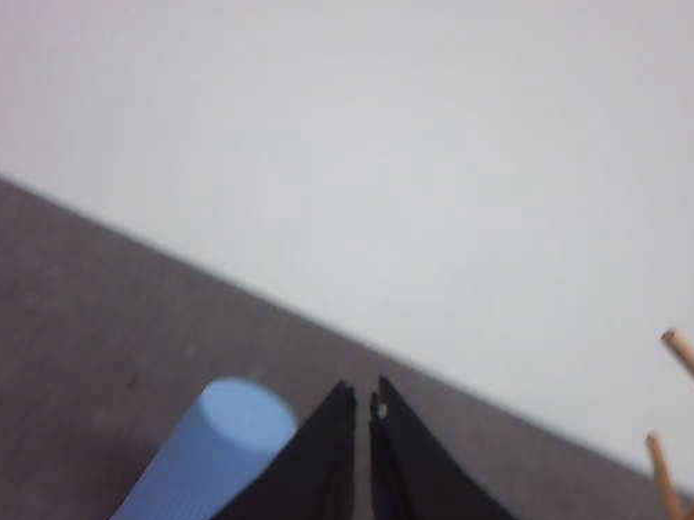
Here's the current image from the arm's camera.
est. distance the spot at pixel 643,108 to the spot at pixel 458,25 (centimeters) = 23.8
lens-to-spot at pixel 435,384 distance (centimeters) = 80.0
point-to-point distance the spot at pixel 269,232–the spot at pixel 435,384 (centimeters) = 28.5
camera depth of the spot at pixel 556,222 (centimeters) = 75.9
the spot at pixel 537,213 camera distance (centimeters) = 75.4
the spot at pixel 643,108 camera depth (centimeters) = 71.7
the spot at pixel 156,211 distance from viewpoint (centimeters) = 74.3
